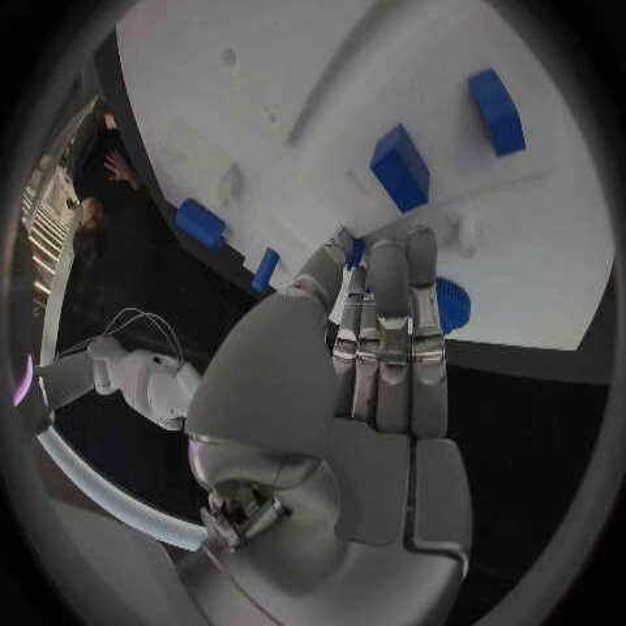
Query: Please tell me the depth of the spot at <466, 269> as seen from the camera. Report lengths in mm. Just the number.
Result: 89
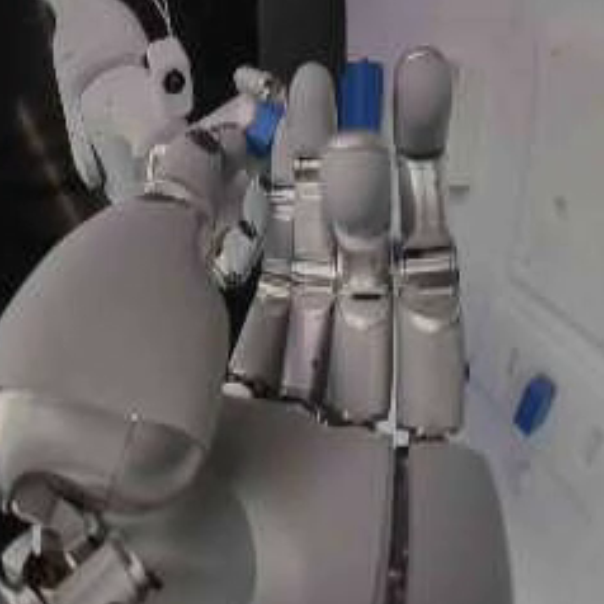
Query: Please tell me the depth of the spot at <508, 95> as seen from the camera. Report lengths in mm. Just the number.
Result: 171
